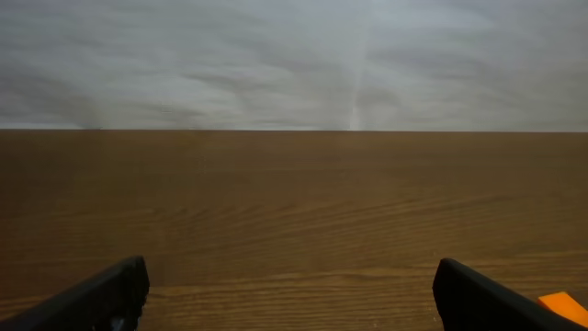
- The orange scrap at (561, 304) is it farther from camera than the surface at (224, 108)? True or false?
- False
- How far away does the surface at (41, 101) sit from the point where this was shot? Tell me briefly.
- The surface at (41, 101) is at a depth of 54.4 centimeters.
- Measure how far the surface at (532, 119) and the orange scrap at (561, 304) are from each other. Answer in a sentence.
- In the real scene, the surface at (532, 119) and the orange scrap at (561, 304) are separated by 60.4 centimeters, point to point.
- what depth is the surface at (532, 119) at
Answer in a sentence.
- The z-distance from the camera to the surface at (532, 119) is 73.4 centimeters.
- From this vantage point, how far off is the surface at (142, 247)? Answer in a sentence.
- Seen from the camera, the surface at (142, 247) lies at a depth of 32.9 centimeters.
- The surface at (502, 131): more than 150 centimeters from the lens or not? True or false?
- False
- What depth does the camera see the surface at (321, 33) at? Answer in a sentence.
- Looking through the camera, the surface at (321, 33) is about 56.5 centimeters away.
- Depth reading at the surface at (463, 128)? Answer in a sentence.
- The range from the camera to the surface at (463, 128) is 71.7 centimeters.
